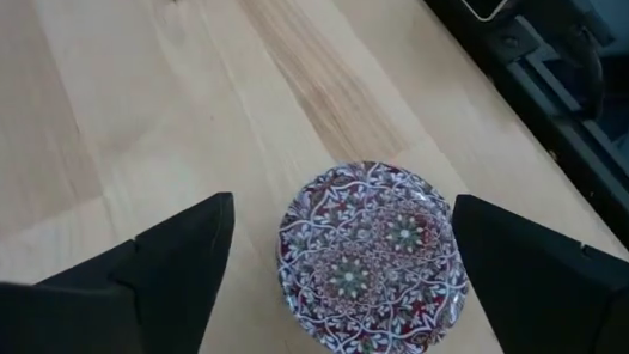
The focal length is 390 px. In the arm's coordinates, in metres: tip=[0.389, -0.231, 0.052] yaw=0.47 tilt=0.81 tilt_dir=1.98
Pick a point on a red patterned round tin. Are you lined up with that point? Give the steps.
Red patterned round tin: pixel (372, 240)
Spot straight below the gripper: (334, 225)
Offset right in the image ≈ 0.012 m
Offset up in the image ≈ -0.005 m
Image right, in the arm's axes = (cos(yaw), sin(yaw)) = (cos(0.47), sin(0.47)) = (0.892, 0.453)
Image up, in the arm's axes = (-sin(yaw), cos(yaw)) = (-0.453, 0.892)
Move = offset right × image right + offset up × image up = 0.012 × (0.892, 0.453) + (-0.005) × (-0.453, 0.892) = (0.013, 0.001) m
New position = tip + move = (0.389, -0.231) + (0.013, 0.001) = (0.402, -0.230) m
Length of the move = √(0.013² + 0.001²) = 0.013 m
Lined up (within 0.02 m)? 0.013 < 0.02, so yes
